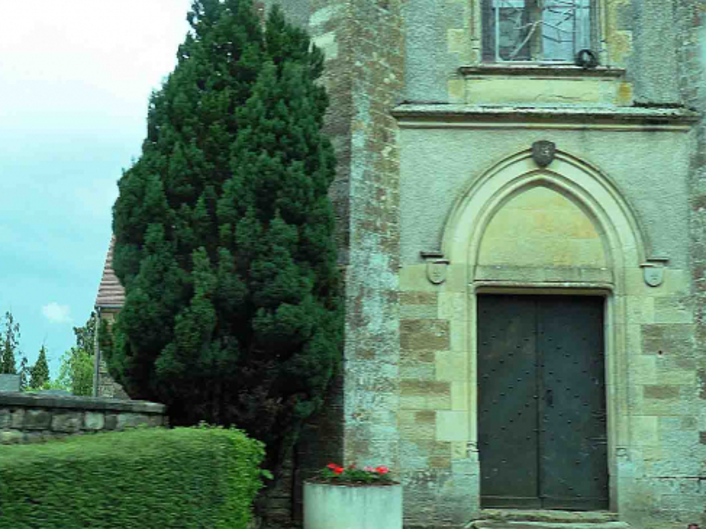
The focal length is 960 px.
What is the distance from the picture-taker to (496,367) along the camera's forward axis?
9.48 m

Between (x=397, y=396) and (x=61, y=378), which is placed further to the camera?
(x=61, y=378)

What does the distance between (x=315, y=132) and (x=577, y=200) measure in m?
2.87

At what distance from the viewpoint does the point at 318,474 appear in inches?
334

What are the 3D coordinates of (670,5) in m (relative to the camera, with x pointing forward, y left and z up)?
(9.97, -3.31, 2.71)

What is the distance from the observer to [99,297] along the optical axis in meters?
17.1

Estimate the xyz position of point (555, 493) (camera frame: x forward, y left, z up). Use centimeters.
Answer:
(927, -198, -223)

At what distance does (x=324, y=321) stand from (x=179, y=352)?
4.17 feet

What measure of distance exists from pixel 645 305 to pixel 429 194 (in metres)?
2.39

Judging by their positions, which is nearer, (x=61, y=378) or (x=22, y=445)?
(x=22, y=445)

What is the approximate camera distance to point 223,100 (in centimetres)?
837

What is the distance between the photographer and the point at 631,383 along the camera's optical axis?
30.1 feet

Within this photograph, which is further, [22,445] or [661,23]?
[661,23]

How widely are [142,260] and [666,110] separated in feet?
17.6

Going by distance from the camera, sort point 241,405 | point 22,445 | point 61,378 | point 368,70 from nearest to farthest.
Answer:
point 22,445 < point 241,405 < point 368,70 < point 61,378

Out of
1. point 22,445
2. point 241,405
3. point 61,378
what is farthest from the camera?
point 61,378

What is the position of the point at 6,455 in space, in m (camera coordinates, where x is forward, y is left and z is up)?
(5.39, 1.93, -1.07)

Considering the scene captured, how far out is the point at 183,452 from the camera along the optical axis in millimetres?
6434

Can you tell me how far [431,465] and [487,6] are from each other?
4.84 meters

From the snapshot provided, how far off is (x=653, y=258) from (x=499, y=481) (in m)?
2.67

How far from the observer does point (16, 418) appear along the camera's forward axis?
662cm

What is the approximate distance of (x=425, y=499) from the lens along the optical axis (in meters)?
8.98

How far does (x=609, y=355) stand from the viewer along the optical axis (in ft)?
30.7
